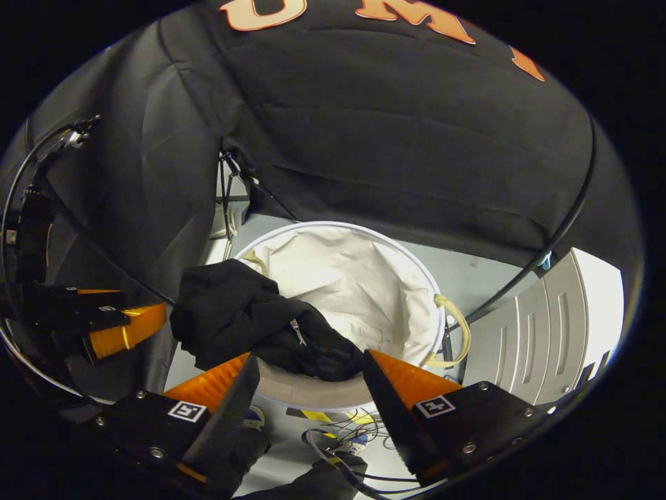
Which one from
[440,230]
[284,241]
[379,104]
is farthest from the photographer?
[440,230]

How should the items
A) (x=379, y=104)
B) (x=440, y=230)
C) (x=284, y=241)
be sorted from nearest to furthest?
(x=284, y=241) < (x=379, y=104) < (x=440, y=230)

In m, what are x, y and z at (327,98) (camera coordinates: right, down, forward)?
(0.003, -0.512, 0.519)

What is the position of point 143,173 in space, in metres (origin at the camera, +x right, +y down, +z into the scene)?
(-0.674, -0.329, 0.541)

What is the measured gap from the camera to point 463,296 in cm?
78.6

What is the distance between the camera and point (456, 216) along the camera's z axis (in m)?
0.785

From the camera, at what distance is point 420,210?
81.1 centimetres

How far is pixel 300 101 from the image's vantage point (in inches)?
21.00

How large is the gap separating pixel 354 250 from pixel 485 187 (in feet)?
2.023

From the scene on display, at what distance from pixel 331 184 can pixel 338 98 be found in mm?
364

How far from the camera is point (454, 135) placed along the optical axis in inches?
20.84

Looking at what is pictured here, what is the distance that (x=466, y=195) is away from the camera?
69.8cm

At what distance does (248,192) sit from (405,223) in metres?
0.670

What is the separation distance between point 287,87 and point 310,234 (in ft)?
1.769

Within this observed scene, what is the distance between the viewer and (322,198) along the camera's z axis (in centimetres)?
86.0

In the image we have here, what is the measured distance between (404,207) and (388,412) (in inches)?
32.29

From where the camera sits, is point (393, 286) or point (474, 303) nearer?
point (393, 286)

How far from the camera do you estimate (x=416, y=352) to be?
287 millimetres

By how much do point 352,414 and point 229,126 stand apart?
109.2 centimetres

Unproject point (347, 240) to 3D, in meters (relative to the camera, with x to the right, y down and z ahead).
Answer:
(0.028, -0.021, 0.428)

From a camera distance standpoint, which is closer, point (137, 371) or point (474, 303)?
point (137, 371)

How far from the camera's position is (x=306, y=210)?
922mm

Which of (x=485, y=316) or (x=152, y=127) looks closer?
(x=152, y=127)
